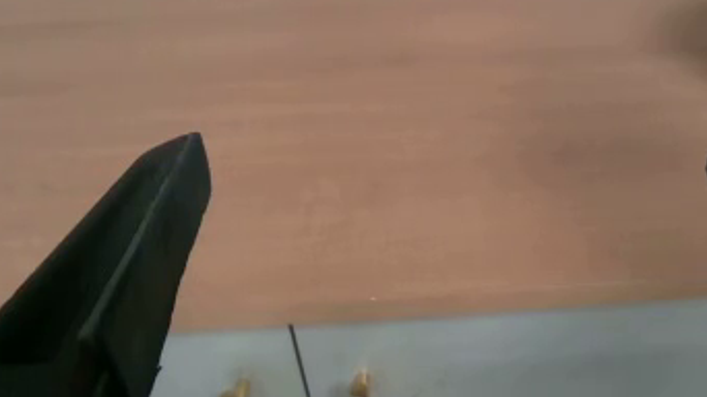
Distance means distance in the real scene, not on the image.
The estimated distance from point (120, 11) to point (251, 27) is 5.7 in.
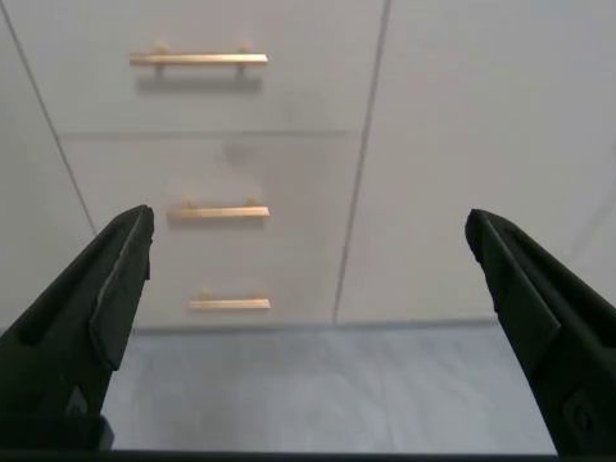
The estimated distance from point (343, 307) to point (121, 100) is 23.3 in.
